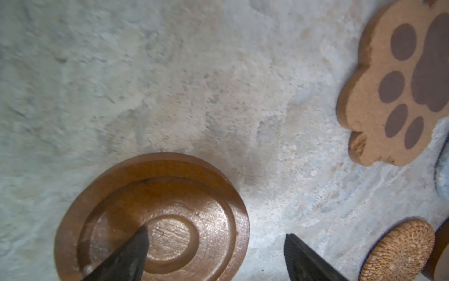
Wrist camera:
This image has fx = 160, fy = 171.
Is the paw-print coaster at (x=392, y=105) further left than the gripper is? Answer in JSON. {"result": false}
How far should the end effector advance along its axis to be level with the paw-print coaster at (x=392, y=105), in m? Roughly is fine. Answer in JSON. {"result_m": 0.05}
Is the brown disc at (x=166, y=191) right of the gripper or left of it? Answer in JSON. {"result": "left"}
